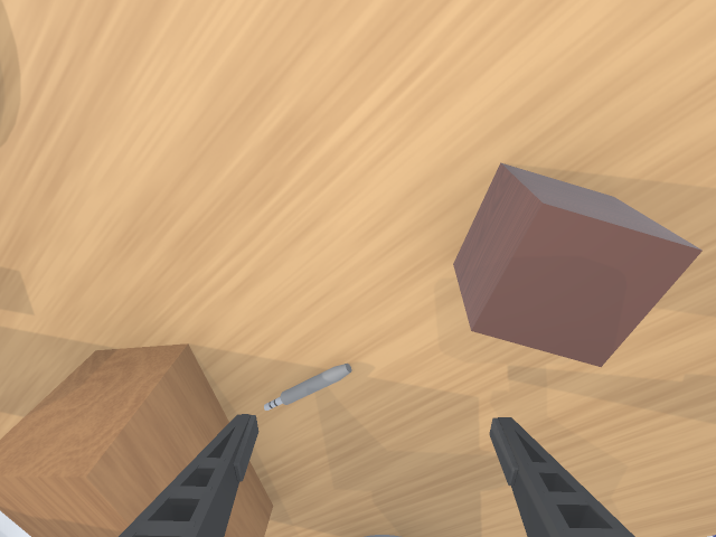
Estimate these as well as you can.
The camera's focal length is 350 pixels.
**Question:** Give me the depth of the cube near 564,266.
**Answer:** 0.087 m

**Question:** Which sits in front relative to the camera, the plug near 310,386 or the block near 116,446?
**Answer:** The block

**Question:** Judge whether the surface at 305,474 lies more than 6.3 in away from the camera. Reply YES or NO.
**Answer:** YES

